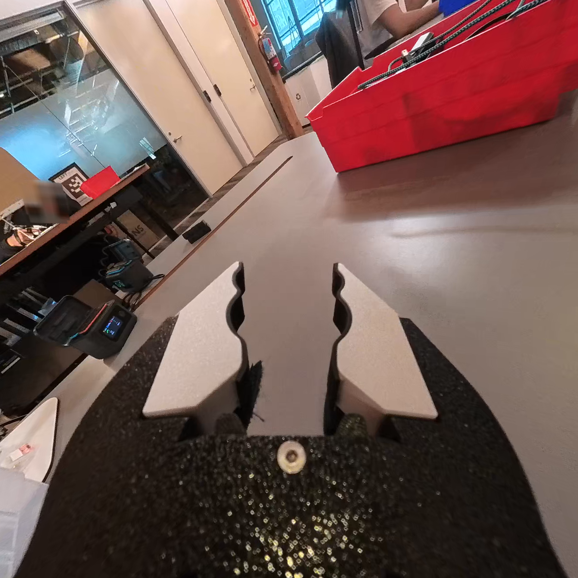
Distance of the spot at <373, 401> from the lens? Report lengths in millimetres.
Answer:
approximately 64 mm
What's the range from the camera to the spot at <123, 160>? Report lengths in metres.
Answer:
approximately 3.229 m
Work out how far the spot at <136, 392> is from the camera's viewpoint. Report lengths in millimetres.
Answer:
approximately 66 mm
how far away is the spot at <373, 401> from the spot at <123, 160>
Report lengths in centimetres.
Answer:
approximately 424.5 cm
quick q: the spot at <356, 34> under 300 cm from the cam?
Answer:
yes
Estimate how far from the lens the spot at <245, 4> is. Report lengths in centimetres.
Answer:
approximately 264.3 cm
